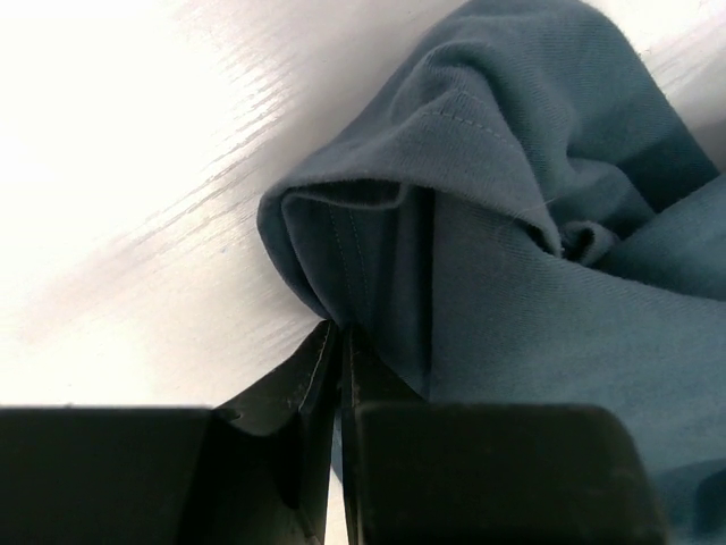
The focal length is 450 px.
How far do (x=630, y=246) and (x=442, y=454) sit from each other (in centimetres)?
11.5

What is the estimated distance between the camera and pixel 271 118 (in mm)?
126

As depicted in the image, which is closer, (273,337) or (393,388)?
(393,388)

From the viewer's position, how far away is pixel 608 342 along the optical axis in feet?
0.371

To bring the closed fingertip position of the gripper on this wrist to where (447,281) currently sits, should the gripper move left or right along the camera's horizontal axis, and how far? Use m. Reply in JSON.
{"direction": "right", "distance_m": 0.029}

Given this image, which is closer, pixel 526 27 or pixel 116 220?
pixel 526 27

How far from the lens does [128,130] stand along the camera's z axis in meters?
0.124

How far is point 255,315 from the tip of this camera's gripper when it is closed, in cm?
2.9

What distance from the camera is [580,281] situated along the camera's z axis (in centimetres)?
10.5

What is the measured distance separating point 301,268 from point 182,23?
7.3 cm

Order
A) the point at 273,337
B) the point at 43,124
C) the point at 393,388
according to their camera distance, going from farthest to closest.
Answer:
the point at 273,337 > the point at 43,124 > the point at 393,388

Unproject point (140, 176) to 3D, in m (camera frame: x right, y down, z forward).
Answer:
(-0.064, -0.030, 0.129)

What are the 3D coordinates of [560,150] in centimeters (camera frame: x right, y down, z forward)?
(5.3, -3.4, 11.5)

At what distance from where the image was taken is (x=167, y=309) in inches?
5.73

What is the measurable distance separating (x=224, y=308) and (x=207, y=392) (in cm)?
3.5

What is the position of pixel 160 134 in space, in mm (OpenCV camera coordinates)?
(-56, -41, 125)

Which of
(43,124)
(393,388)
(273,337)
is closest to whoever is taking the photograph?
(393,388)

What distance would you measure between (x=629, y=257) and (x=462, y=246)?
50mm

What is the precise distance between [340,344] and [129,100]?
8.9 centimetres

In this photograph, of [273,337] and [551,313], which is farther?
[273,337]

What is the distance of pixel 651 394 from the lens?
0.402 ft

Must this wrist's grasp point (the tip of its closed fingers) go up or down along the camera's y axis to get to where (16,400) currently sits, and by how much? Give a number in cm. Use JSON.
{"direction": "down", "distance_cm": 2.6}

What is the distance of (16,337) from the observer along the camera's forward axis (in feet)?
0.478

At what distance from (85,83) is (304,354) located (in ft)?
0.310

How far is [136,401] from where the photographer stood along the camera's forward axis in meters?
0.159

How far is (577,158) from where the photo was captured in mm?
127

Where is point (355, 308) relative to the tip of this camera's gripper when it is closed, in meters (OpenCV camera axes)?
(0.005, -0.008, -0.010)
